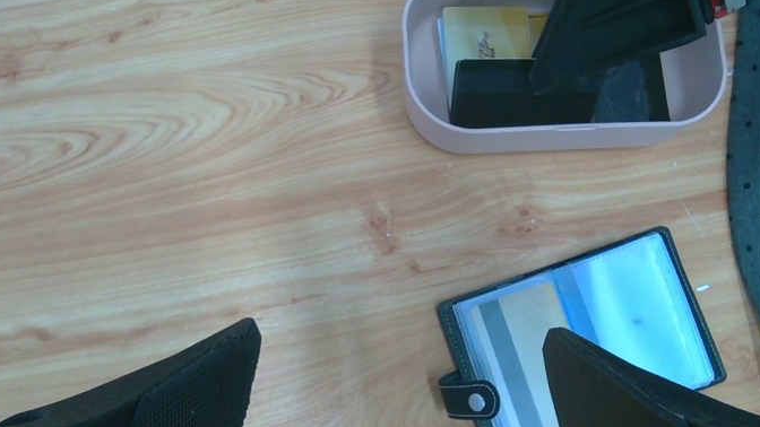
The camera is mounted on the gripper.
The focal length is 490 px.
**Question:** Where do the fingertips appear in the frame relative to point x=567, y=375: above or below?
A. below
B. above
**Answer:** B

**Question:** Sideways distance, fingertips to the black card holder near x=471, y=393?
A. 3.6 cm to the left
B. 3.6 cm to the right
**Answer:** B

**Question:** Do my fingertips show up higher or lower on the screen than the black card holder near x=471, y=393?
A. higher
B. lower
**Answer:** A

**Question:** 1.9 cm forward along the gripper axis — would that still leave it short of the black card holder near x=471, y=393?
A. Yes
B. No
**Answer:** A

